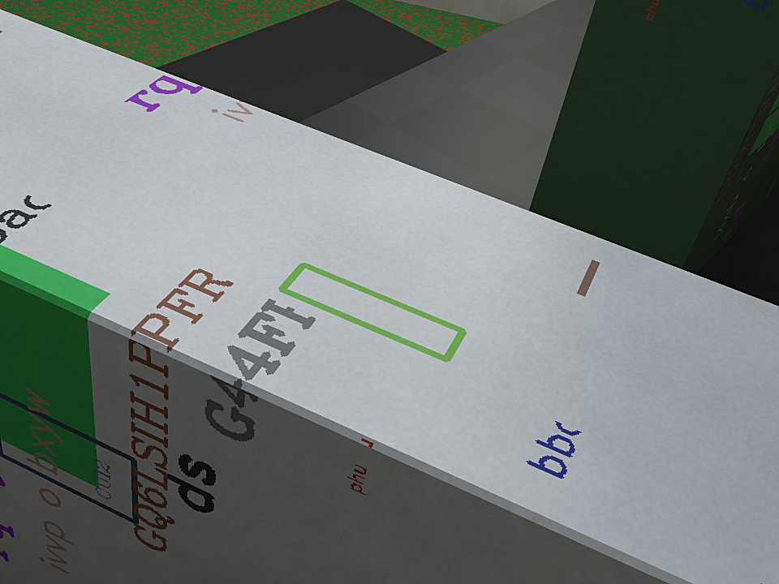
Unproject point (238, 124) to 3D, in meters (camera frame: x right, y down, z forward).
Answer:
(-0.027, -0.030, 0.167)

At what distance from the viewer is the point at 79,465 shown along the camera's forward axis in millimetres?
149

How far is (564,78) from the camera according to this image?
0.407 metres

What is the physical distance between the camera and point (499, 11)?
8.597 ft

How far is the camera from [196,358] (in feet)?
0.404

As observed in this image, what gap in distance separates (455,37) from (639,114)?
7.689ft

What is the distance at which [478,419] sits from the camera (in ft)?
0.403

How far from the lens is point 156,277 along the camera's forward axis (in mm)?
133

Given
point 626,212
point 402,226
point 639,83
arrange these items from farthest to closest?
point 626,212 → point 639,83 → point 402,226

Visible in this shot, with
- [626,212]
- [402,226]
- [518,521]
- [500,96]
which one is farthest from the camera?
[500,96]

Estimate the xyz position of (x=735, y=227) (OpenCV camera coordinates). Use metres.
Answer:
(0.121, -0.023, 0.330)

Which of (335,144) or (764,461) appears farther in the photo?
(335,144)

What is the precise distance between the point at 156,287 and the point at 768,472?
0.086m

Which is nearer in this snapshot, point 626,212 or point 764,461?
point 764,461

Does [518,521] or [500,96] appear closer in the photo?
[518,521]

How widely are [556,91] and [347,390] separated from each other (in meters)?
0.300

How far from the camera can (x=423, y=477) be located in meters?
0.117

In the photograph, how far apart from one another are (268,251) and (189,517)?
0.042 meters

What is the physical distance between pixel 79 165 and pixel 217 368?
0.161 feet

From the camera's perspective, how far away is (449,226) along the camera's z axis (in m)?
0.154

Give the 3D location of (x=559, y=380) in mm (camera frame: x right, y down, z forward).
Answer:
(24, 12, 131)

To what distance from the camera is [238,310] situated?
0.131m

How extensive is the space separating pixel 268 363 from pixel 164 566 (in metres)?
0.053
